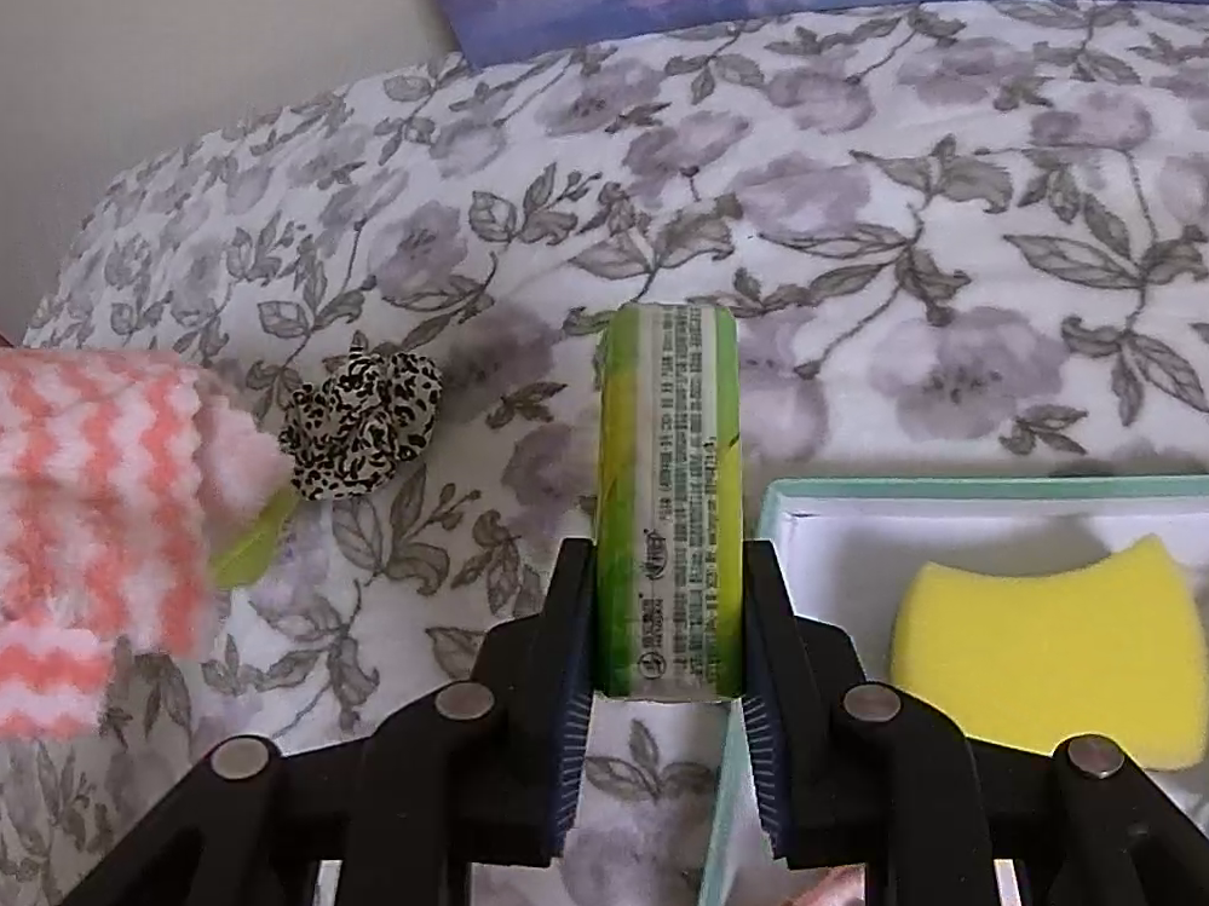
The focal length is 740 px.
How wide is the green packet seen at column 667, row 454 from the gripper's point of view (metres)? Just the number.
0.020
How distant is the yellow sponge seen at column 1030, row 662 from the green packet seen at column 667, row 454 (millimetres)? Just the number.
140
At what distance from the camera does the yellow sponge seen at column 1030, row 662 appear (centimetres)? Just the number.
17.5
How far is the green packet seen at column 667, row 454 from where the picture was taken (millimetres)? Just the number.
107
